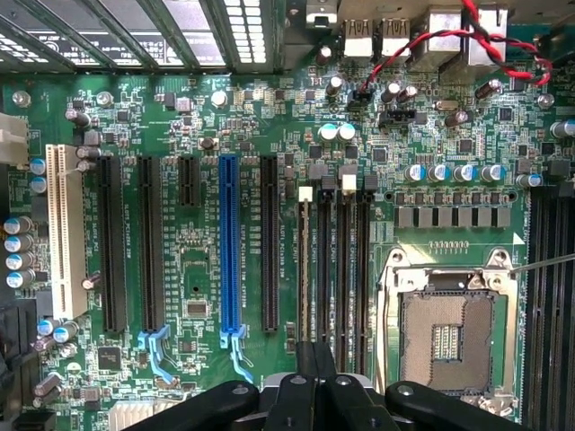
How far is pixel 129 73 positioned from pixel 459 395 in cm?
24.8

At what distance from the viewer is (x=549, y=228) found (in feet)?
0.62

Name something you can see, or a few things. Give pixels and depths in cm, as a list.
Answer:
- open socket [445, 337]: 19.3 cm

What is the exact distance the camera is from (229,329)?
0.18 m

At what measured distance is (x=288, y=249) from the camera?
7.42 inches

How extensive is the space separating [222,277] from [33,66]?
13.9 centimetres

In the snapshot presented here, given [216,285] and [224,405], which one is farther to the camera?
[216,285]

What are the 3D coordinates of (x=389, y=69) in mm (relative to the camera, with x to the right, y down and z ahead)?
(53, -78, 183)

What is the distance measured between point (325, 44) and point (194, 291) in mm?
146

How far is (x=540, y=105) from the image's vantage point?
18.5 centimetres

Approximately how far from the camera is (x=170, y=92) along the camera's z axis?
0.592 ft

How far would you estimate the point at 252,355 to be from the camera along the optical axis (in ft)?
0.63

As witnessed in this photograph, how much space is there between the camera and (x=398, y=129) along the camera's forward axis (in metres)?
0.19

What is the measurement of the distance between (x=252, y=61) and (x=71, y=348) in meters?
0.18

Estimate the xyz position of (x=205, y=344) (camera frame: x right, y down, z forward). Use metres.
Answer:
(-0.044, 0.068, 0.191)

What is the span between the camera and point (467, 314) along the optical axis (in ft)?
0.63

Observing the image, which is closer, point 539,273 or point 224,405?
point 224,405
